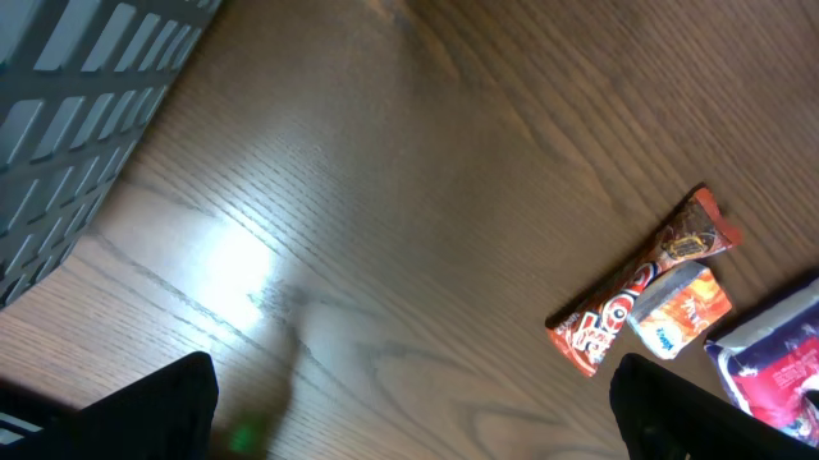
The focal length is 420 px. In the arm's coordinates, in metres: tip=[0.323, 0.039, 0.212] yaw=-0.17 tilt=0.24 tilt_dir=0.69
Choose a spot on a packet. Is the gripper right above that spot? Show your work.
Packet: pixel (698, 235)
Going straight down, the gripper lands at: (364, 194)
Offset right in the picture ≈ 0.256 m
Offset up in the picture ≈ -0.029 m
Picture right, in the arm's axes = (cos(yaw), sin(yaw)) = (cos(-0.17), sin(-0.17)) = (0.986, -0.169)
Picture up, in the arm's axes = (-sin(yaw), cos(yaw)) = (0.169, 0.986)
Move = offset right × picture right + offset up × picture up = 0.256 × (0.986, -0.169) + (-0.029) × (0.169, 0.986) = (0.248, -0.072) m
Target = tip + move = (0.323, 0.039) + (0.248, -0.072) = (0.571, -0.033) m
Length of the move = √(0.248² + (-0.072)²) = 0.258 m
Lined up (within 0.02 m)? 0.258 ≥ 0.02, so no
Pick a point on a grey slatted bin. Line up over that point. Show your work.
Grey slatted bin: pixel (95, 53)
Going straight down, the gripper lands at: (364, 194)
Offset right in the picture ≈ -0.103 m
Offset up in the picture ≈ 0.079 m
Picture right, in the arm's axes = (cos(yaw), sin(yaw)) = (cos(-0.17), sin(-0.17)) = (0.986, -0.169)
Picture up, in the arm's axes = (-sin(yaw), cos(yaw)) = (0.169, 0.986)
Move = offset right × picture right + offset up × picture up = -0.103 × (0.986, -0.169) + 0.079 × (0.169, 0.986) = (-0.088, 0.095) m
Target = tip + move = (0.323, 0.039) + (-0.088, 0.095) = (0.235, 0.134) m
Length of the move = √((-0.088)² + 0.095²) = 0.129 m
Lined up before moving (within 0.02 m)? 0.129 ≥ 0.02, so no
